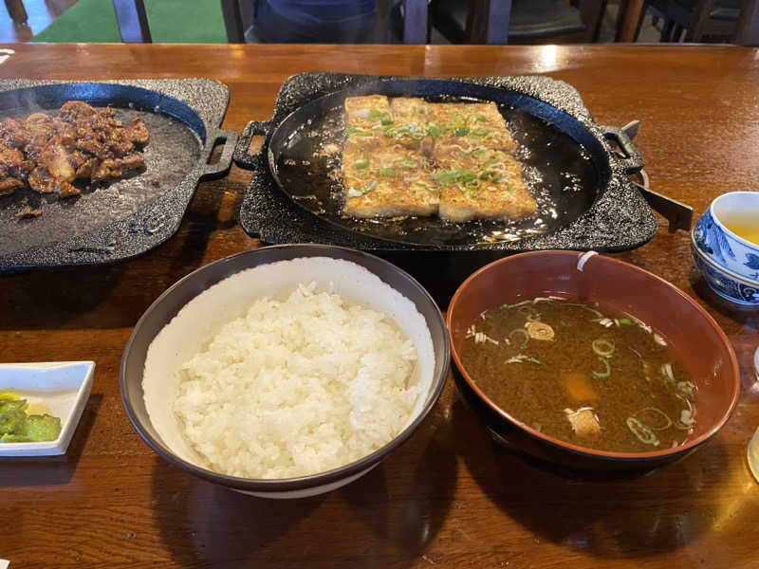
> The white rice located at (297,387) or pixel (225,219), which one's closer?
the white rice located at (297,387)
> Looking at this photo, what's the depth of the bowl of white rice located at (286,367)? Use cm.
~31.3cm
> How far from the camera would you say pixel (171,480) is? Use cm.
~30.4cm
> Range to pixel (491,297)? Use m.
~0.339m
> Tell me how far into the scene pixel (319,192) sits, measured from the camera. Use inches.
~17.6in
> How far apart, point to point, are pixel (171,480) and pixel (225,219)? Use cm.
~18.7cm
